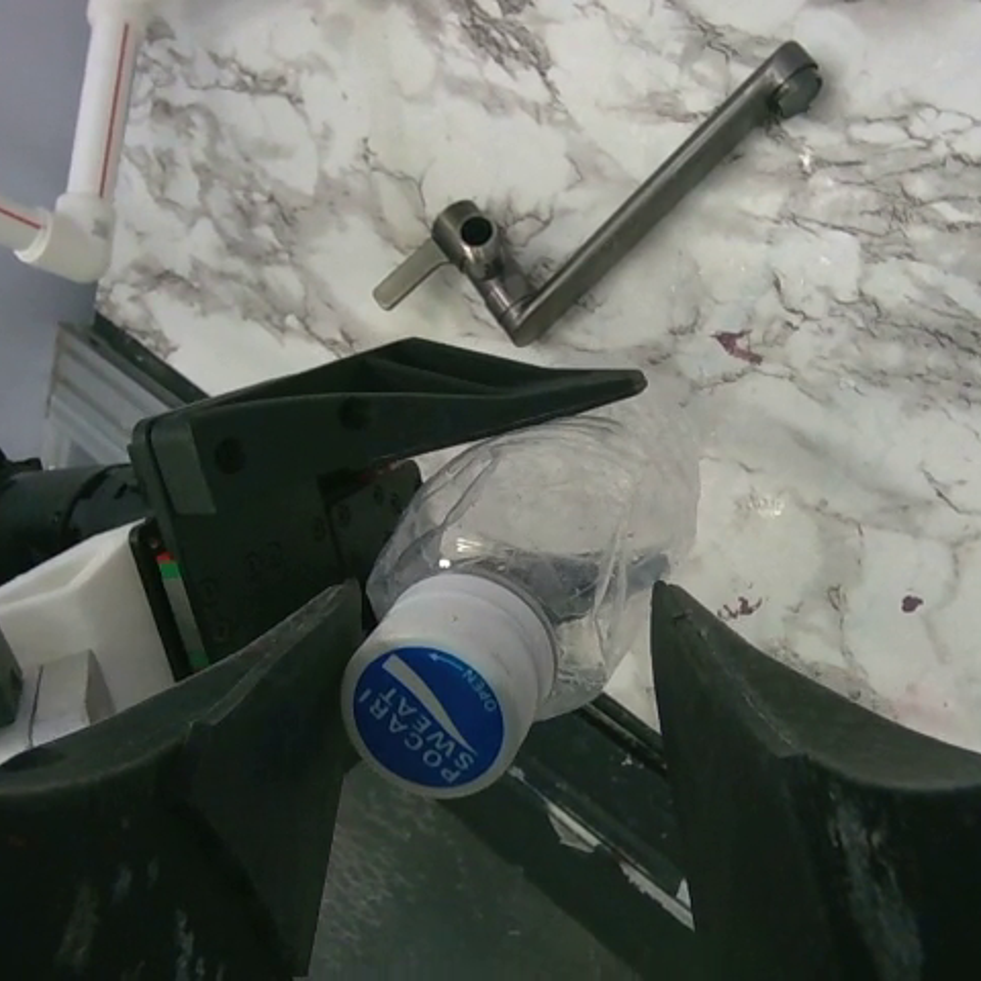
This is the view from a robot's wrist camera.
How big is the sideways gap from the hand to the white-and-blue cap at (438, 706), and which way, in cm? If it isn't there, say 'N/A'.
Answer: left: 0.9 centimetres
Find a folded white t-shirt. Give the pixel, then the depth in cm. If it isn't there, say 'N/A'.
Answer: N/A
